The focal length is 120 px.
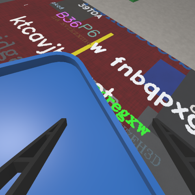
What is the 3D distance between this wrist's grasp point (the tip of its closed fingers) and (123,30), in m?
0.170

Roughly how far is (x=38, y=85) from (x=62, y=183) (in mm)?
94

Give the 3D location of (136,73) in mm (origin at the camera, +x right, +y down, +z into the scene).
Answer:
(52, -32, 150)

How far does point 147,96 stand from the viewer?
0.133 meters

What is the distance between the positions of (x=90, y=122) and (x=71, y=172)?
0.135ft

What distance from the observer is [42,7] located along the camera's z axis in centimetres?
21.7

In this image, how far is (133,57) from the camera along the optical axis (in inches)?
6.51

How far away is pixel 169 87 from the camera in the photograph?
0.141 metres

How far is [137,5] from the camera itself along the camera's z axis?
1928 millimetres

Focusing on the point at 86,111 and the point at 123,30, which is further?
the point at 123,30

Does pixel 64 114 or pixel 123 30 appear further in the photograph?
pixel 123 30

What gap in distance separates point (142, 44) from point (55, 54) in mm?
133

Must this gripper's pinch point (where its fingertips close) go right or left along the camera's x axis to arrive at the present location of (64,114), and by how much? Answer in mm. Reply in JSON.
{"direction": "left", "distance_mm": 42}

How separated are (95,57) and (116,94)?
2.51 inches

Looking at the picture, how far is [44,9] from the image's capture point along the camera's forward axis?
0.699 ft

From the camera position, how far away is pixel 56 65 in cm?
14.7

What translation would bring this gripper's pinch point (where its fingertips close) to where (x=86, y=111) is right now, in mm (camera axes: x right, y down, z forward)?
(-21, -7, 17)

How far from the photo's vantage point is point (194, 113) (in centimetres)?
12.4

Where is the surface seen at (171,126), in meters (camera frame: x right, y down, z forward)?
(0.078, 0.031, 0.116)

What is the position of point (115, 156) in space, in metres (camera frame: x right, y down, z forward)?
(0.016, 0.050, 0.099)

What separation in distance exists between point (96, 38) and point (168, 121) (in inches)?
6.02

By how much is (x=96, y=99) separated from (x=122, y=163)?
64mm

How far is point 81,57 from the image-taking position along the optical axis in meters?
0.160
